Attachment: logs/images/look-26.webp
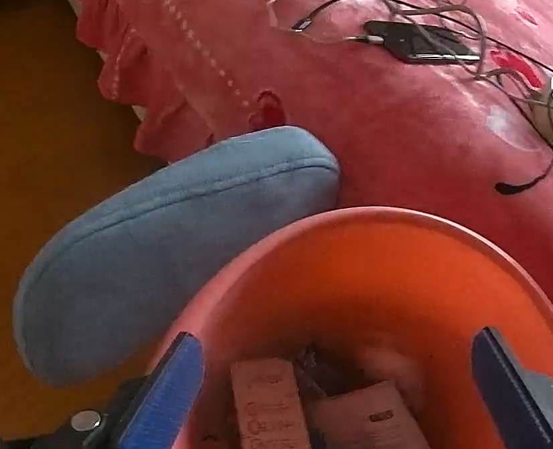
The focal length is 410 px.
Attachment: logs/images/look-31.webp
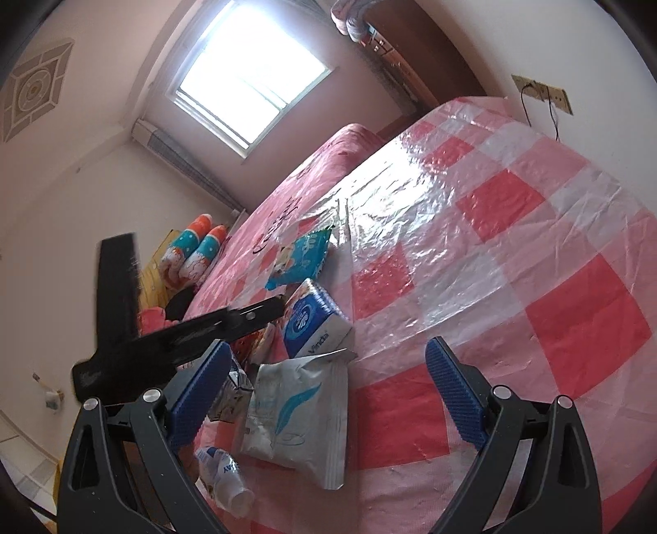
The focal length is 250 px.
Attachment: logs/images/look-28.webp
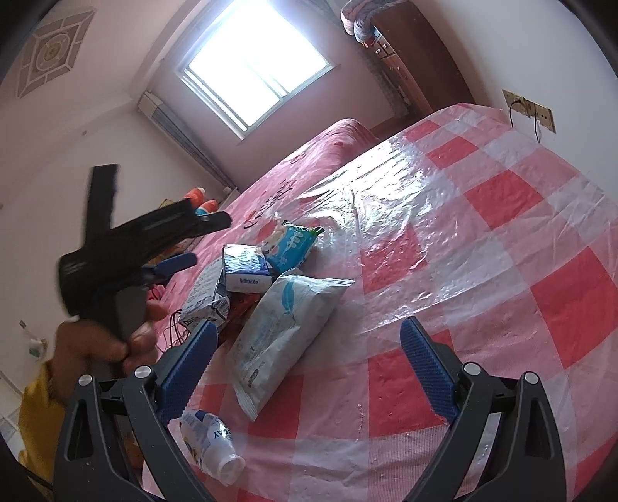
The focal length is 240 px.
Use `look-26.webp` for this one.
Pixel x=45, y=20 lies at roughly 0.980 m from the camera.
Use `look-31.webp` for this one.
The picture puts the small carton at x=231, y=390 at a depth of 0.201 m.
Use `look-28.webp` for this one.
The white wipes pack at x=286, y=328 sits 0.186 m from the camera.
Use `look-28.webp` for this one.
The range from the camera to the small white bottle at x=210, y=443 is 0.139 m.
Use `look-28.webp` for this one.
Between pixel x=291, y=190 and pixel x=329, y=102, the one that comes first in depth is pixel x=291, y=190.
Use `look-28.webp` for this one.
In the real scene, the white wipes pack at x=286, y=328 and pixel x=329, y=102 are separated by 2.547 m, point to point.
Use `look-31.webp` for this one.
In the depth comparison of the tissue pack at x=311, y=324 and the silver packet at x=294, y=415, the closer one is the silver packet.
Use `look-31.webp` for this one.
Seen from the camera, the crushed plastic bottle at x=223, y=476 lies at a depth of 0.154 m.
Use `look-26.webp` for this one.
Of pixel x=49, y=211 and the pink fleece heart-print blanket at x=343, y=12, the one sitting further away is pixel x=49, y=211.
